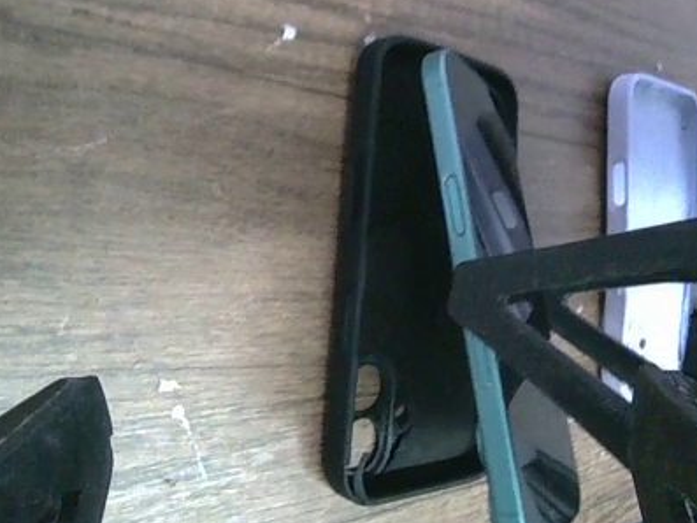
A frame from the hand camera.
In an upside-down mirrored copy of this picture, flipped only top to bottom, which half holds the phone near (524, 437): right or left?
right

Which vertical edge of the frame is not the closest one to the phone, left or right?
left

